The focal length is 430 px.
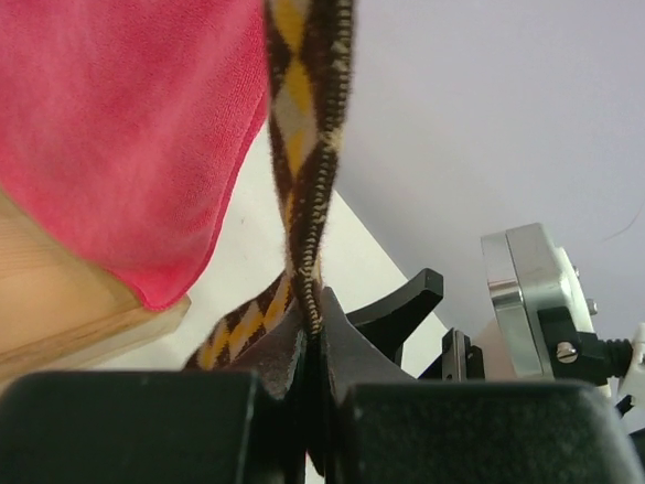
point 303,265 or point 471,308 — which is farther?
point 471,308

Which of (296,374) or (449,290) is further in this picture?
(449,290)

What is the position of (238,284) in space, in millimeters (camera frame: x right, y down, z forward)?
(-91, 47, 469)

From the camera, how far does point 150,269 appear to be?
341 mm

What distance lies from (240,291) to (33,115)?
0.814ft

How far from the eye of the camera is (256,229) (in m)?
0.537

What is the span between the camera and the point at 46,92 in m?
0.284

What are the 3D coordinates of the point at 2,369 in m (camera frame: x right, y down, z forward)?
(-0.203, 0.081, 0.268)

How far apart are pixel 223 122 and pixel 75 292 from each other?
0.239 m

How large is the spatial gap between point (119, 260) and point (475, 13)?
51.1 centimetres

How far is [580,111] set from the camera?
502 mm

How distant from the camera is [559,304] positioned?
131 mm

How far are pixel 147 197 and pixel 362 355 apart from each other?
23.3cm

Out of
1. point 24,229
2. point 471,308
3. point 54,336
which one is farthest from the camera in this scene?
point 471,308

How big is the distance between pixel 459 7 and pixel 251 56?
46.1 cm

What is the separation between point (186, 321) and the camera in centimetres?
41.1

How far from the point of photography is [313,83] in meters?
0.078

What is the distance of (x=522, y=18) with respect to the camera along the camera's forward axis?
514 millimetres

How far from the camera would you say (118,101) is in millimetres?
263

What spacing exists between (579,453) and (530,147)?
0.584 meters

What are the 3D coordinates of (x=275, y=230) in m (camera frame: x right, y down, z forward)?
(-0.061, -0.014, 0.552)

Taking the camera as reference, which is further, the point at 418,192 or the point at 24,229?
the point at 418,192

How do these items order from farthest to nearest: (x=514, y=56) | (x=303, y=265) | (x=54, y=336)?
(x=514, y=56)
(x=54, y=336)
(x=303, y=265)
